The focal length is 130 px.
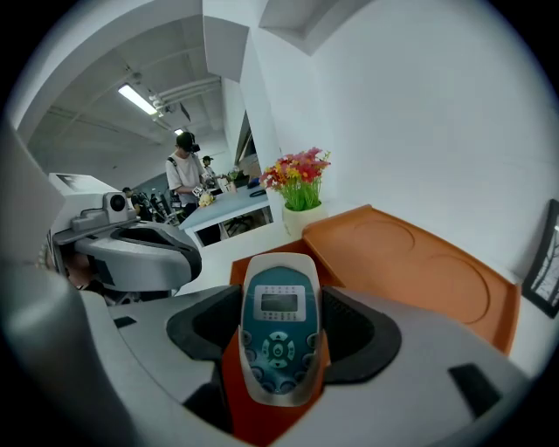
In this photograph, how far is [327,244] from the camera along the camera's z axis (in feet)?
0.533

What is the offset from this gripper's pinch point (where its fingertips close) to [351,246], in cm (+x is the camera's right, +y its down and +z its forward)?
(9.3, -2.3, 4.1)

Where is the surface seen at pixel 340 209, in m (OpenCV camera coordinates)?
(0.195, -0.043, 0.413)

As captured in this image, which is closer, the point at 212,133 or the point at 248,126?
the point at 248,126

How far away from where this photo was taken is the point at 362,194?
14.62 inches

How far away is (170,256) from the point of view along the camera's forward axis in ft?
0.208

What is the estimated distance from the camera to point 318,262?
0.208m

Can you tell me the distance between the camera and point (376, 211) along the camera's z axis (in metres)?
0.196

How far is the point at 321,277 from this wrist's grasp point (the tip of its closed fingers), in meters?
0.113

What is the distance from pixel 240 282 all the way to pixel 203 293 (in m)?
0.136

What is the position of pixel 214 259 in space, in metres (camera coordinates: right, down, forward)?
(-0.182, 0.103, 0.327)

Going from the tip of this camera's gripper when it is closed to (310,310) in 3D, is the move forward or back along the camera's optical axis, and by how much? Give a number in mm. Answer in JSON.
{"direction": "back", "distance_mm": 35}

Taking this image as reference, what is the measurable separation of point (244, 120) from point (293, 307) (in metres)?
1.468

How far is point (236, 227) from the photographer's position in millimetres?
2472

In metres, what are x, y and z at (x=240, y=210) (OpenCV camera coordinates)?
(-0.276, -0.075, 0.865)

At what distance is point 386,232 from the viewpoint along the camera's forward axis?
0.493 feet

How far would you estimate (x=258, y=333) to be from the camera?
0.065 metres

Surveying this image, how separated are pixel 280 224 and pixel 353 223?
0.814 feet

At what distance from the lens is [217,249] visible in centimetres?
37.0

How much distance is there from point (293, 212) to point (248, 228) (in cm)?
219.1

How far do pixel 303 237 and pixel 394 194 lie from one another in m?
0.285

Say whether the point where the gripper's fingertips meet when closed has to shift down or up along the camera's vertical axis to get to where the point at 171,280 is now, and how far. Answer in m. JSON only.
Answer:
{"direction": "up", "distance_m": 0.019}

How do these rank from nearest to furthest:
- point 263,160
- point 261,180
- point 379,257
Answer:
1. point 379,257
2. point 261,180
3. point 263,160

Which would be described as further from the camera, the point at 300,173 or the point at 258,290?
the point at 300,173

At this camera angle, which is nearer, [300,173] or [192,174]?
[300,173]

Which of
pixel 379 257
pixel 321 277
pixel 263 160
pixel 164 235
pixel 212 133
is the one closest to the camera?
pixel 164 235

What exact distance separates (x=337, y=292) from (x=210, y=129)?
17.542ft
